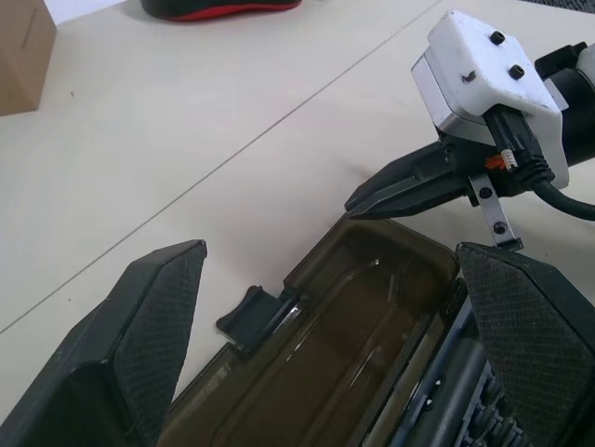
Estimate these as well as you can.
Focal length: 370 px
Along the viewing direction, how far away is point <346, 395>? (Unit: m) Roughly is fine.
0.18 m
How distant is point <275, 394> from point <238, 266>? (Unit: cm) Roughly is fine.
8 cm
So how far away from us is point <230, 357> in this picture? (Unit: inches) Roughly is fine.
8 in
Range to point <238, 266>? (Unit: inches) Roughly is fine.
9 in
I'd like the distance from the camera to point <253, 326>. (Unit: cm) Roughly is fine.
20 cm
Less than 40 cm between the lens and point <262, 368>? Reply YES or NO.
YES
